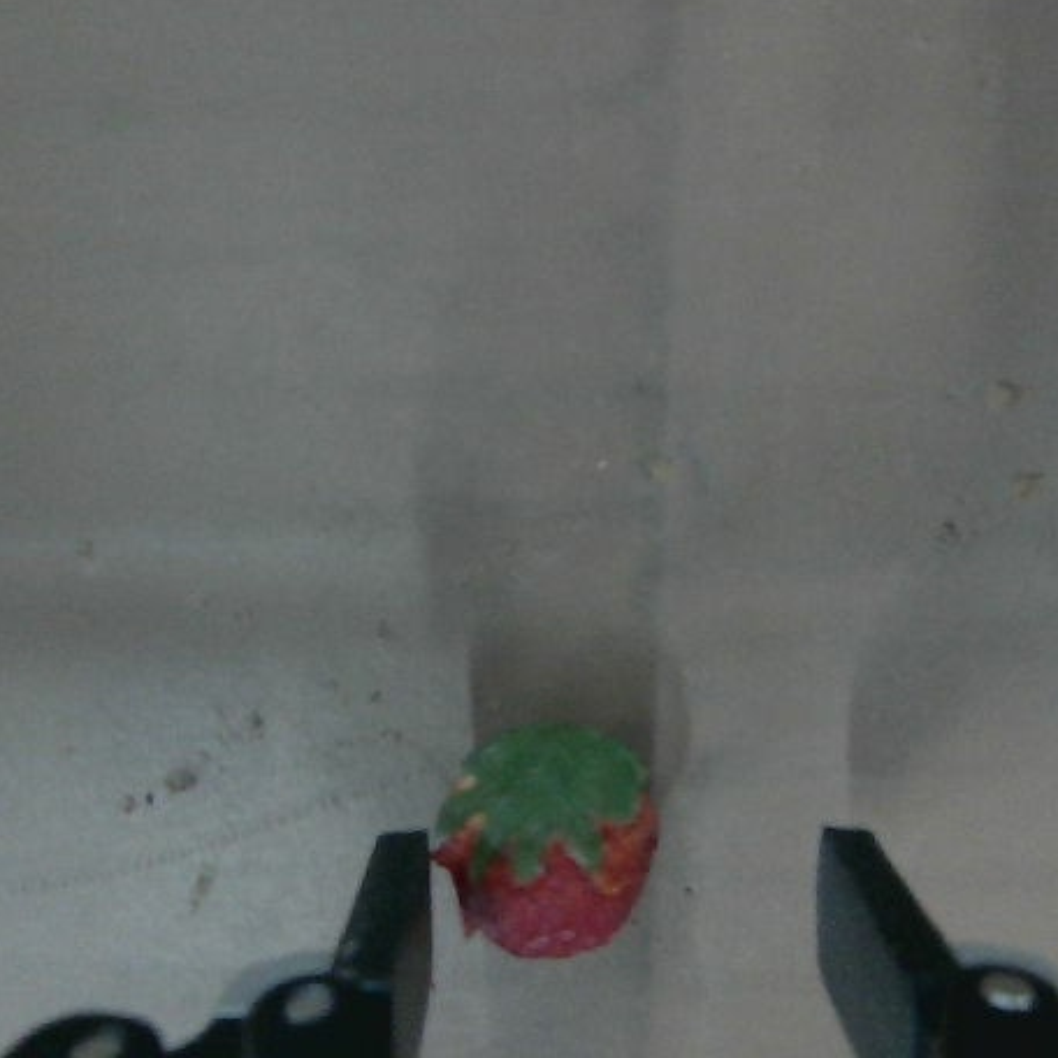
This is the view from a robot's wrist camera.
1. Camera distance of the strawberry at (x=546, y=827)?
144 millimetres
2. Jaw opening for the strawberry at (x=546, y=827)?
29 millimetres
